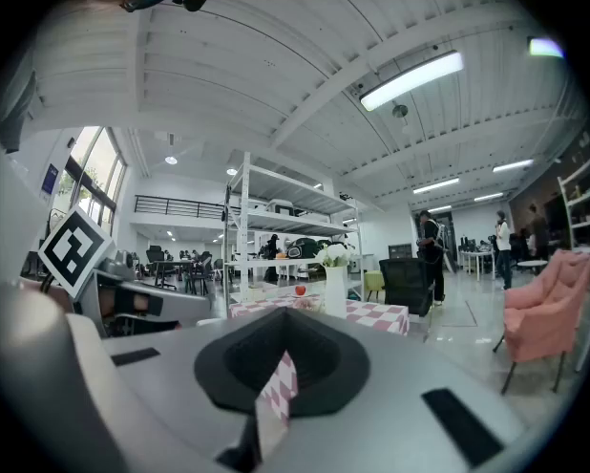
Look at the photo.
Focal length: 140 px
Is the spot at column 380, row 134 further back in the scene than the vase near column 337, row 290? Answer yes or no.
yes
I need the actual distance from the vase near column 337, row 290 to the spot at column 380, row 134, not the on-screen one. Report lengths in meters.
2.67
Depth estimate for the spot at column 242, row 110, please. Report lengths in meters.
1.45
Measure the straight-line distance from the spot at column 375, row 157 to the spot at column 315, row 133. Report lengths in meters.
1.42
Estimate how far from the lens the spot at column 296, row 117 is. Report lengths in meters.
1.55
